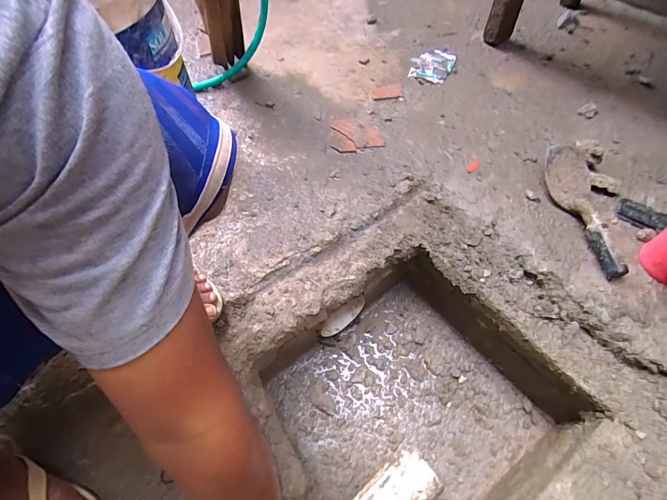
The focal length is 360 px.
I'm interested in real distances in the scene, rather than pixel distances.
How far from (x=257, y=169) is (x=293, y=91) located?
9.16 inches

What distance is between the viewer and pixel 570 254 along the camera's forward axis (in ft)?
1.989

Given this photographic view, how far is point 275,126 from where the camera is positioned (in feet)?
2.640

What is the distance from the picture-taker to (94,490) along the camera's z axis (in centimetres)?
47.0

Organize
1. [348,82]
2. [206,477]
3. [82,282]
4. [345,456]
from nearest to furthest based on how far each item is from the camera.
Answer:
1. [82,282]
2. [206,477]
3. [345,456]
4. [348,82]

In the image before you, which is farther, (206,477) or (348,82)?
(348,82)

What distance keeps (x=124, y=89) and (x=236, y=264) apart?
0.480 m

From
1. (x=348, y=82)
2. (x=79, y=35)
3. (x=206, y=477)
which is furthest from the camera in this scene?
(x=348, y=82)

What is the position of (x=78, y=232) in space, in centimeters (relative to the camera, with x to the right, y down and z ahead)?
(-12.5, -0.9, 17.5)

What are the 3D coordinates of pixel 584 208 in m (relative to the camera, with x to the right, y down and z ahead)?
(0.433, -0.071, 0.620)

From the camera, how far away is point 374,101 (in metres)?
0.838

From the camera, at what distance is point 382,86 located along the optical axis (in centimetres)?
86.2

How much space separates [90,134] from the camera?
0.159 metres

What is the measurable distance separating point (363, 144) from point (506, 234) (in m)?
0.336

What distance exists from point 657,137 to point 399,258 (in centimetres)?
59.7

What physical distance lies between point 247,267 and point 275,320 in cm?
10.6

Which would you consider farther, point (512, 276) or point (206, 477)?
point (512, 276)

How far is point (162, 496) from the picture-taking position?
0.465 metres

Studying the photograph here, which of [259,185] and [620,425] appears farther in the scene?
[259,185]

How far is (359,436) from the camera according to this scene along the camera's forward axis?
27.22 inches

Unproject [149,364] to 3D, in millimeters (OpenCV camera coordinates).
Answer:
(-111, 69, 216)

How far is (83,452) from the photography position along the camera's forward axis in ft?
1.630

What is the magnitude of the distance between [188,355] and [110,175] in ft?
0.399
